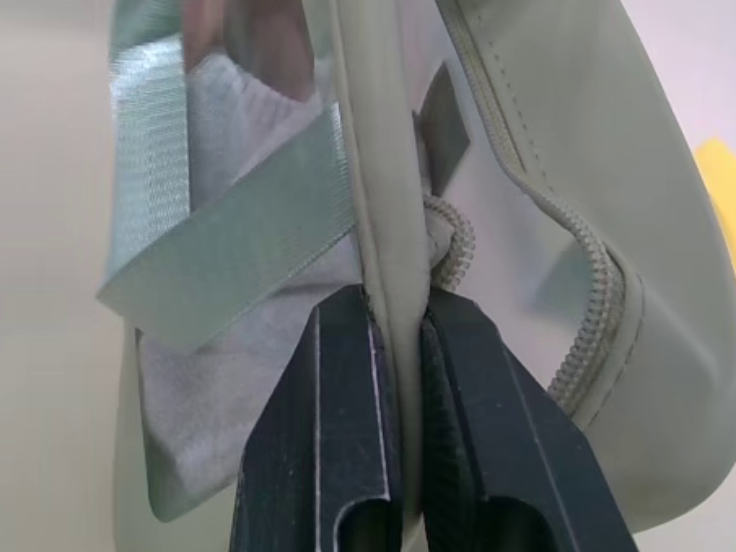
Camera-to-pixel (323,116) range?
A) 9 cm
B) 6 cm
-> A) 9 cm
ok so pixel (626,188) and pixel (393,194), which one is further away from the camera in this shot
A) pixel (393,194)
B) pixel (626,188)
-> B) pixel (626,188)
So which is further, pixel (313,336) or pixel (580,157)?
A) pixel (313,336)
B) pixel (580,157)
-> B) pixel (580,157)
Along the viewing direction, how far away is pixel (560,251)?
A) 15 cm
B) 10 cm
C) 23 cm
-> B) 10 cm
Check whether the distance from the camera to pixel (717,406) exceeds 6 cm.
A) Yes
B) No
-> A) Yes
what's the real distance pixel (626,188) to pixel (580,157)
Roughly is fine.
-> 1 cm
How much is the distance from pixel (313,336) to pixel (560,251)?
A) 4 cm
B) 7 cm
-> A) 4 cm
